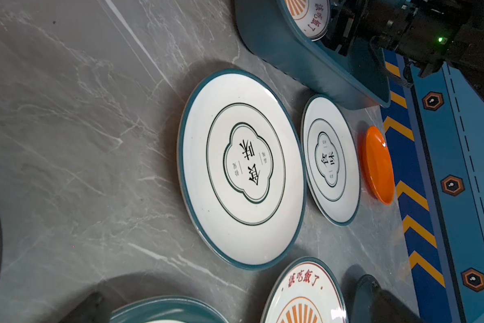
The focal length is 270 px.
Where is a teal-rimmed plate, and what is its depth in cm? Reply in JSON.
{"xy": [241, 164], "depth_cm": 27.8}
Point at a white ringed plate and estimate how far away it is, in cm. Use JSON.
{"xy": [328, 139], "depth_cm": 43.5}
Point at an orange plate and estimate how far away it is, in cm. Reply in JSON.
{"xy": [376, 160], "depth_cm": 58.0}
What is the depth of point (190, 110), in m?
0.221
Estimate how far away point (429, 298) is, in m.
0.661
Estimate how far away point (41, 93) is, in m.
0.164
